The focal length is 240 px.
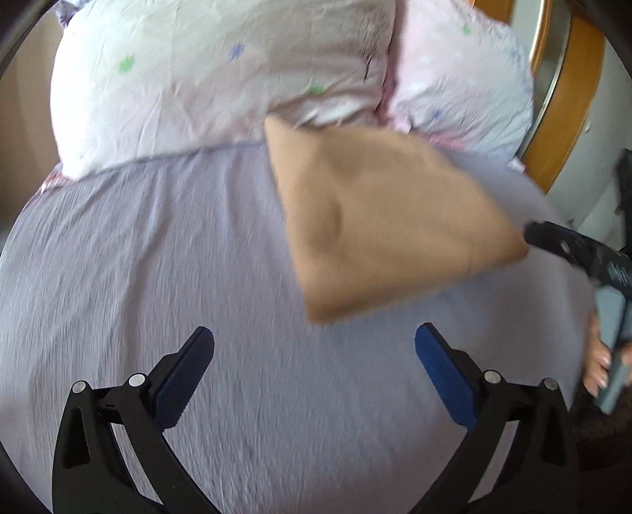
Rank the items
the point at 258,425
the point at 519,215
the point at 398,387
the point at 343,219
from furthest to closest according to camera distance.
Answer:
the point at 519,215 → the point at 343,219 → the point at 398,387 → the point at 258,425

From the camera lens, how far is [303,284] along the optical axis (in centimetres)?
12.6

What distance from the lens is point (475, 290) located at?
0.566 feet

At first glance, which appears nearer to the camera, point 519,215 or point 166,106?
point 166,106

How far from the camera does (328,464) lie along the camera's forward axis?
0.292 feet

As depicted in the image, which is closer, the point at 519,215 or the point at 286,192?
the point at 286,192

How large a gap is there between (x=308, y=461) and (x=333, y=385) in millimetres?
43

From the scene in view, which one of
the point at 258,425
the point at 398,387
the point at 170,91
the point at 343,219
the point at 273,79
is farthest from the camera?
the point at 273,79

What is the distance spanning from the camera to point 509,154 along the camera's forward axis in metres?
0.403

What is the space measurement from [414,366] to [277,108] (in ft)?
1.003

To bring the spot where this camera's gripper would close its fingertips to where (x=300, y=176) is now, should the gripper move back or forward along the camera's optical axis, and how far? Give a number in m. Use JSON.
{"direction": "forward", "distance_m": 0.026}

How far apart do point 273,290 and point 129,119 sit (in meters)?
0.273

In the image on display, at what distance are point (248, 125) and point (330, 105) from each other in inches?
4.46

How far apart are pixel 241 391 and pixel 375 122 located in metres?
0.397

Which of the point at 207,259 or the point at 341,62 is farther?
the point at 341,62

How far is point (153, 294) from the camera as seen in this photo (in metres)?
0.125

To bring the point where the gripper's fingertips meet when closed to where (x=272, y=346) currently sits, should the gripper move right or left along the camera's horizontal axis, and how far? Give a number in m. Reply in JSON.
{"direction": "left", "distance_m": 0.021}

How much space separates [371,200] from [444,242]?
0.185ft

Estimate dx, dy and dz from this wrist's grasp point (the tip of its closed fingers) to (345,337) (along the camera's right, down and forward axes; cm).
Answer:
(1.9, 0.6, 0.3)

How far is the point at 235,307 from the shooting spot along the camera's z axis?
133mm

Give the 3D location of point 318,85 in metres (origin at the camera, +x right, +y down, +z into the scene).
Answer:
(0.008, -0.234, 0.260)

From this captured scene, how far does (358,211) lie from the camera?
0.492 feet

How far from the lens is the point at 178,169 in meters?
0.209

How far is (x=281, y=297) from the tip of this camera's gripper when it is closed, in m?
0.026

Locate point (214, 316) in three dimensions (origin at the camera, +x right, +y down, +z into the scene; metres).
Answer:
(-0.054, 0.029, 0.126)

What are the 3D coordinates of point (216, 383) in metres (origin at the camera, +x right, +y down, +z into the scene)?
(-0.048, 0.059, 0.105)

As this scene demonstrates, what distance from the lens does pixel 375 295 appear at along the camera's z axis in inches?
5.03
